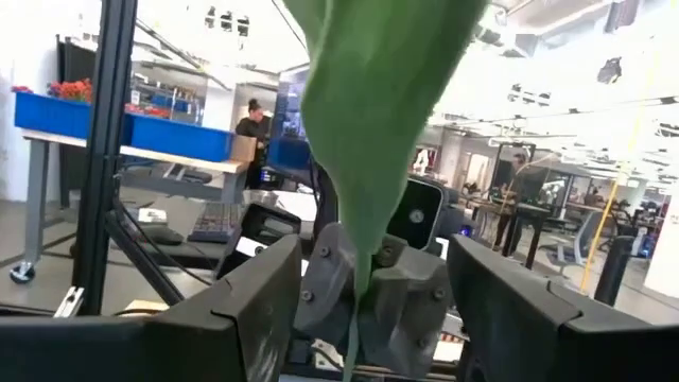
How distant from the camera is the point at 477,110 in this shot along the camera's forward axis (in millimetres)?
4722

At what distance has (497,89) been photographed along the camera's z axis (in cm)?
458.7

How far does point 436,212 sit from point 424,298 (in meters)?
0.071

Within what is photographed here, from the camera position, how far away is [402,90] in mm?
88

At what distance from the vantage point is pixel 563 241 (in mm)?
4097

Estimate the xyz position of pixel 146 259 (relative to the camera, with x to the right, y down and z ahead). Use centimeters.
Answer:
(-31.8, 10.7, 54.7)

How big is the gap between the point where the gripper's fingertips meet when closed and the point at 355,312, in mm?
52

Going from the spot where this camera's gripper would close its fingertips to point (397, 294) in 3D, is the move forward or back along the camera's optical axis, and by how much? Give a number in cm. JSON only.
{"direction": "forward", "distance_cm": 2.8}

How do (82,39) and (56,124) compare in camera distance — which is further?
(82,39)

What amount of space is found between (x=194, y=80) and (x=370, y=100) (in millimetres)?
4709

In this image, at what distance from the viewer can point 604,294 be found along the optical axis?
286.0 centimetres

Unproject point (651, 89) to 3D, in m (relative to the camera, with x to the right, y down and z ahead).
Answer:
(3.452, -1.158, 3.797)

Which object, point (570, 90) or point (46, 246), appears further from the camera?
point (570, 90)

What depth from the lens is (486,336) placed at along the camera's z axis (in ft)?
0.267

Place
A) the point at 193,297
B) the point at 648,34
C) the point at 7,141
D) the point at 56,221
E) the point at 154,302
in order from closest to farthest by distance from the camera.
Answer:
the point at 193,297 → the point at 154,302 → the point at 56,221 → the point at 7,141 → the point at 648,34

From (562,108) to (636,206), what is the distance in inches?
57.02

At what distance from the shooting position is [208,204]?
1304 mm

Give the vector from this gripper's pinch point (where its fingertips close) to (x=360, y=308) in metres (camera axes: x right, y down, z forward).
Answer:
(-0.004, 0.030, 0.033)

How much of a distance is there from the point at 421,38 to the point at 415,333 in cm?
12.9

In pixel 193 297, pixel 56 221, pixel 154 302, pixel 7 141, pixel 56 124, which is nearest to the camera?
pixel 193 297

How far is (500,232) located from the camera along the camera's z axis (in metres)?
4.536

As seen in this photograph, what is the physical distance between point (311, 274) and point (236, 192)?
7.330ft

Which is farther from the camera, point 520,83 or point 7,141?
point 520,83

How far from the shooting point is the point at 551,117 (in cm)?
429.5

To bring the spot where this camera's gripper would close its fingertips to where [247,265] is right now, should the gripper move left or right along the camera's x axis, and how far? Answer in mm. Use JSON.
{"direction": "left", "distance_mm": 33}

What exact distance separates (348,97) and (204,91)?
466.1cm

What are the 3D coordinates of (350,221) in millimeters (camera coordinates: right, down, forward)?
(2, 9, 114)
